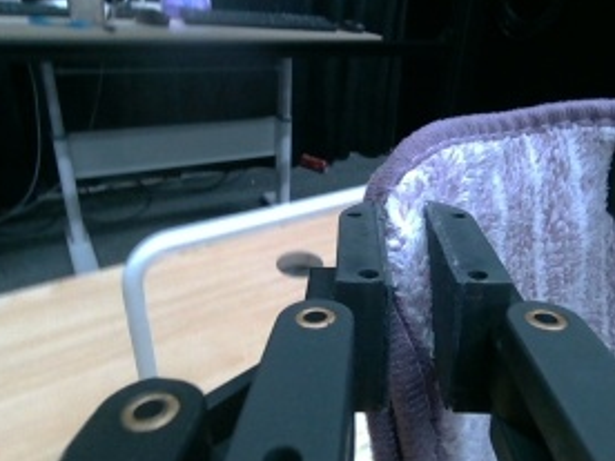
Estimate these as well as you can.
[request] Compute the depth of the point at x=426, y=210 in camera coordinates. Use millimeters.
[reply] 100
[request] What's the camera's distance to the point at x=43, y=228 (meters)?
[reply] 1.805
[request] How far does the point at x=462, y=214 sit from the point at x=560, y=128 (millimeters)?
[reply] 55
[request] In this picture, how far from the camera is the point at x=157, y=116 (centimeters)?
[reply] 200.5
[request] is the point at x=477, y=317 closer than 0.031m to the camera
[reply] No.
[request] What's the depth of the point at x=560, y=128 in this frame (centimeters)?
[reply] 12.7
